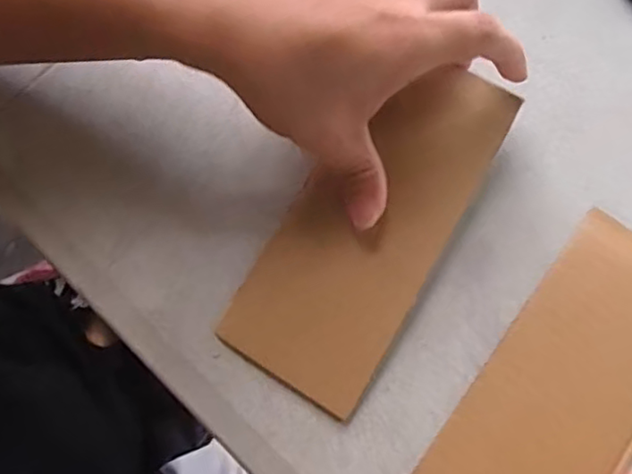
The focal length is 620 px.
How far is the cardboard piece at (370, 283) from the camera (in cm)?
30.3
